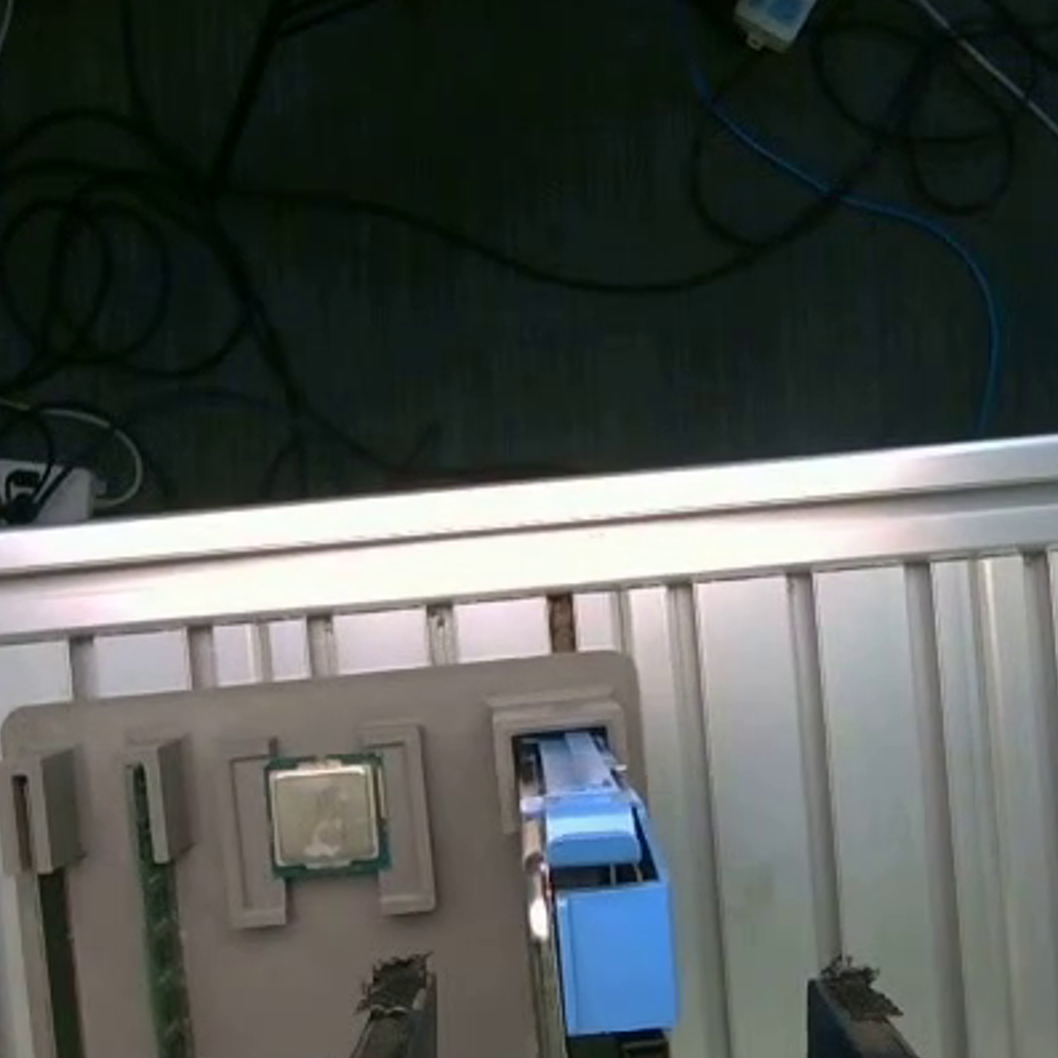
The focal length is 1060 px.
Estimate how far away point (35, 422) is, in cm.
114.7
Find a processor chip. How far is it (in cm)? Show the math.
Position in the image: (326, 798)
Endpoints: (322, 759), (330, 873)
Size in pixels = sqrt((330 - 322)**2 + (873 - 759)**2) = 114 px
Real size ~ 3.6 cm
Distance = focal length * real size / size in pixels = 1060 * 3.6 / 114 = 33.5 cm
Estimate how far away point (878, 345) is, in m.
1.151
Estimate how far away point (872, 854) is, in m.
0.349
